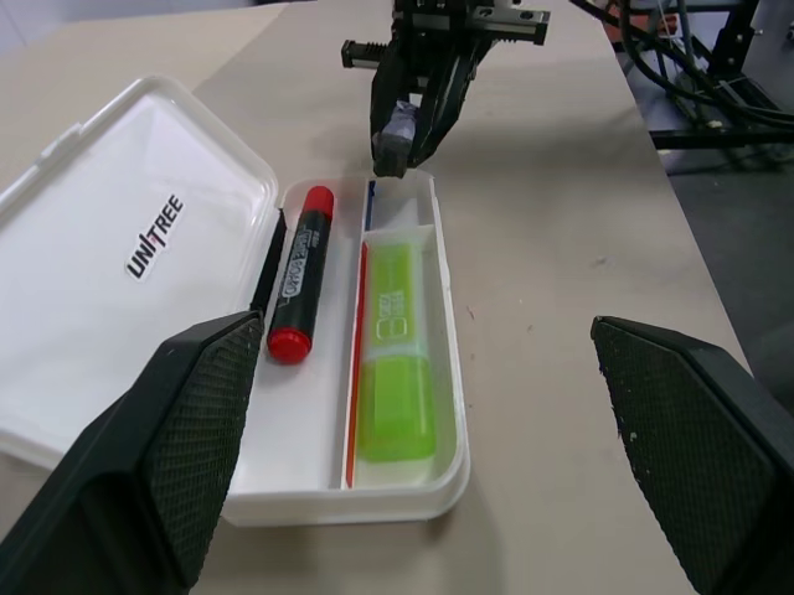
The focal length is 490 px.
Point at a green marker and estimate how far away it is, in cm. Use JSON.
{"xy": [395, 383], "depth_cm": 17.8}
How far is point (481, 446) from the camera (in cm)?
16.8
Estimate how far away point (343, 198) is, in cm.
28.9
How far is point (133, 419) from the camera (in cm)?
6.2
